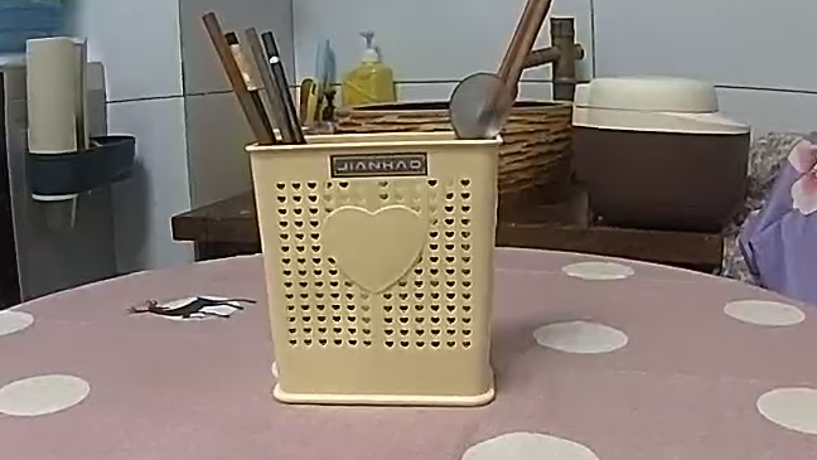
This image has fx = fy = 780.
Q1. I'm curious how wide the cream perforated utensil holder is. No need to be exact.
A1. Approx. 13 cm

Q2. Say how far the wicker basket at pixel (538,129) is from the cream perforated utensil holder at pixel (377,231). No need to be exact.
A2. Approx. 68 cm

Q3. For the cream perforated utensil holder and the wicker basket at pixel (538,129), whose distance to the camera is larger?
A3. The wicker basket

